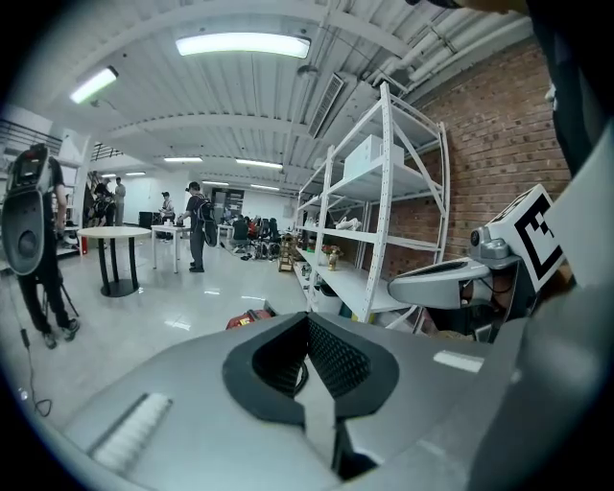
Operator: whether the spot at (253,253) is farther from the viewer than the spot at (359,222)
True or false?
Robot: true
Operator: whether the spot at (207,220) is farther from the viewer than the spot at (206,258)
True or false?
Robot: false
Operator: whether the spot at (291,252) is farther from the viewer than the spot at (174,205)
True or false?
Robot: false
